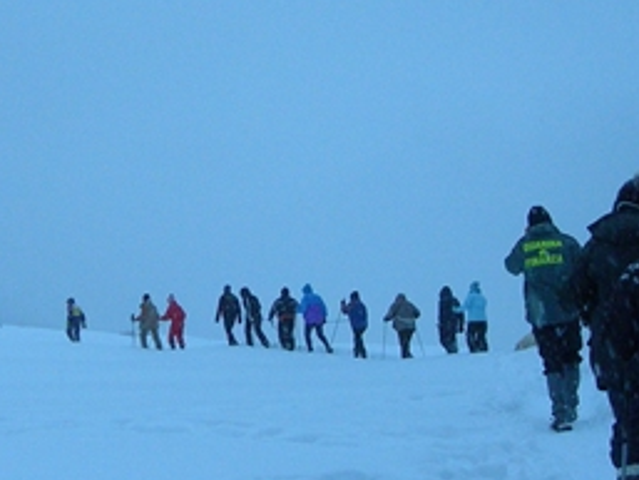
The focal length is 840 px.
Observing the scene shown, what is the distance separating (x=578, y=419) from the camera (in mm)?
9549

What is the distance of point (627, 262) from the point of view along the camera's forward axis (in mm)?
6442

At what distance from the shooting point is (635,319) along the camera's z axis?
5.40m

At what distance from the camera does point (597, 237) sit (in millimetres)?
6553

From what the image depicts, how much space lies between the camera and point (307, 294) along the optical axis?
2387 centimetres

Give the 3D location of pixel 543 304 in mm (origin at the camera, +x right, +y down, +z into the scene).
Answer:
(2056, 594, 8866)

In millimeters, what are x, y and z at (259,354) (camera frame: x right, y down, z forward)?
(-1638, 2886, 21838)

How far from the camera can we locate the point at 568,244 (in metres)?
9.05

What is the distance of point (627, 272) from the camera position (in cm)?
542

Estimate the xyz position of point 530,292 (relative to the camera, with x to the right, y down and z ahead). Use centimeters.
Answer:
(198, 48, 899)

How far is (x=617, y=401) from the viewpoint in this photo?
5.87 m

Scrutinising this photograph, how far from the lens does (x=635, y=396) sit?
18.0 feet
